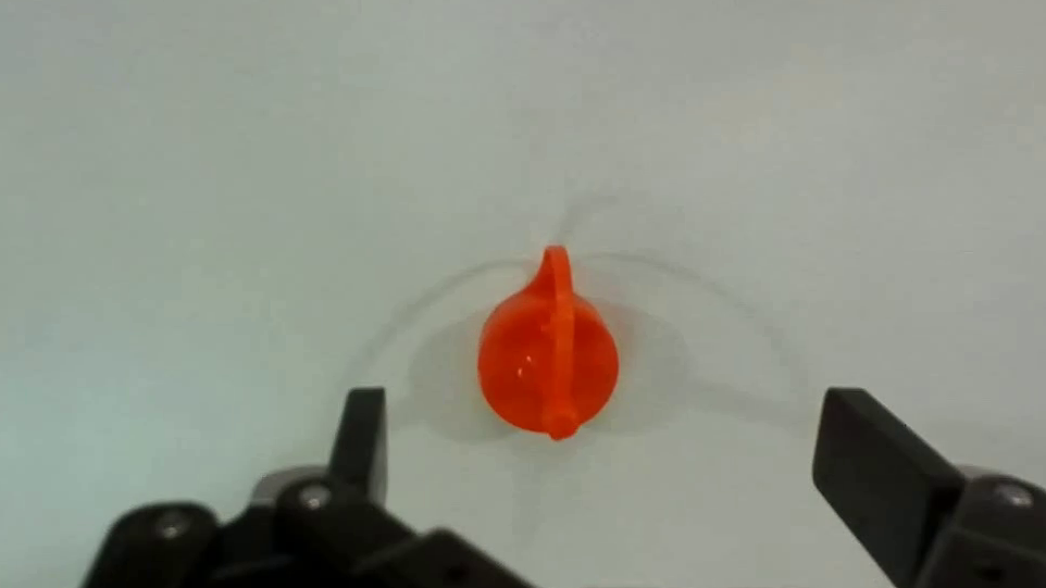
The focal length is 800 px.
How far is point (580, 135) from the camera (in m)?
0.226
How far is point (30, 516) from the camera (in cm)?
27.0
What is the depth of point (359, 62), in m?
0.221
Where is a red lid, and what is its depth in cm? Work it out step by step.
Location: (545, 359)
Opposite edges: (498, 416), (593, 306)
Span in the image = sqrt((593 - 498)^2 + (416 - 306)^2) = 145 px
Real span: about 4.2 cm
Distance from the camera = focal length * real span / span in the image = 800 * 4.2 / 145 = 23.2 cm
